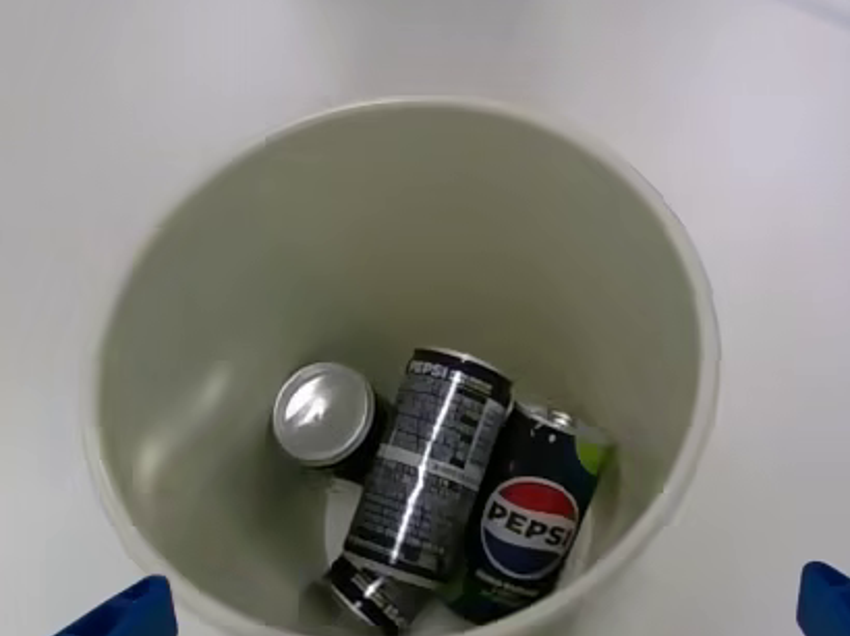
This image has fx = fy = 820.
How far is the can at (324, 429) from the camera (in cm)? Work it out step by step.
Real size ≈ 5.1 cm
Edges: (313, 468), (345, 365)
Apparent size = √((345 - 313)² + (468 - 365)²) = 108 px
Distance = focal length × real size / apparent size = 820 × 5.1 / 108 = 38.7 cm
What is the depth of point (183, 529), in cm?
29.0
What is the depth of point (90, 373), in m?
0.261
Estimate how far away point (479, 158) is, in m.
0.322
